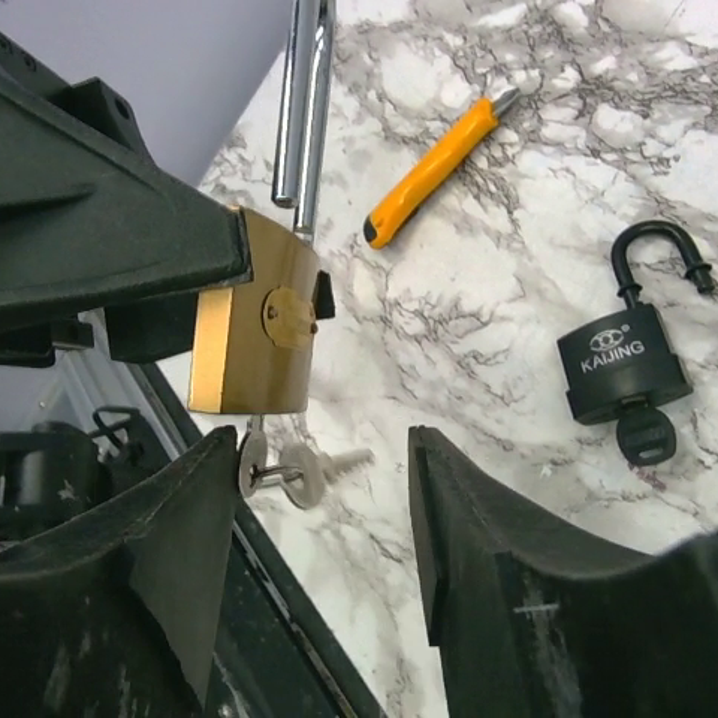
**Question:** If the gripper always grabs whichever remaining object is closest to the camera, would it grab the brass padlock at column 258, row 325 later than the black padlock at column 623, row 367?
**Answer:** no

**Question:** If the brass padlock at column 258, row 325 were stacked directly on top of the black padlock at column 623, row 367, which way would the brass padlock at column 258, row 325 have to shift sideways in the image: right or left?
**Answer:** right

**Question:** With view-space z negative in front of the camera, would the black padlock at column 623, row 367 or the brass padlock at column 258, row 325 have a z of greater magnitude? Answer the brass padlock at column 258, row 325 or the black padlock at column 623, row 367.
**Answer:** the black padlock

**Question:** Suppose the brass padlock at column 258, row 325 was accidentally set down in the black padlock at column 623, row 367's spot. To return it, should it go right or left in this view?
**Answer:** left

